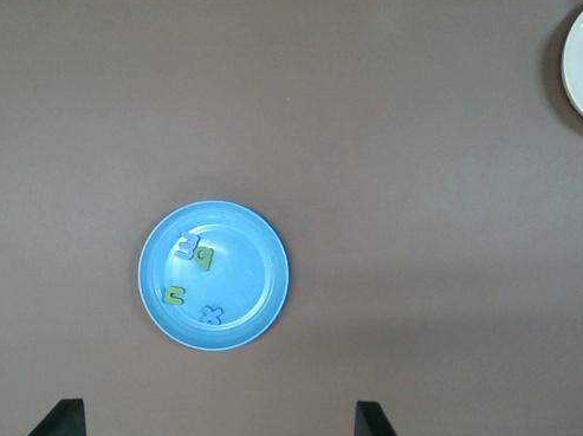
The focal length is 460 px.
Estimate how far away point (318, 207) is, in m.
0.632
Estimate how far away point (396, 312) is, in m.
0.635
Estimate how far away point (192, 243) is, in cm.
62.4
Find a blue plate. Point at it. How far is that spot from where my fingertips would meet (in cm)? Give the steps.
Where the fingertips would meet: at (219, 427), depth ≈ 16.4 cm
Blue plate: at (212, 272), depth ≈ 62.9 cm
Forward = object depth − fingertip depth = 62.9 − 16.4 = 46.5 cm
Right of the fingertips ≈ -3.9 cm
Down from the fingertips ≈ -3.8 cm
Total distance = √(forward² + right² + down²) = √(46.5² + (-3.9)² + (-3.8)²) = 46.8 cm
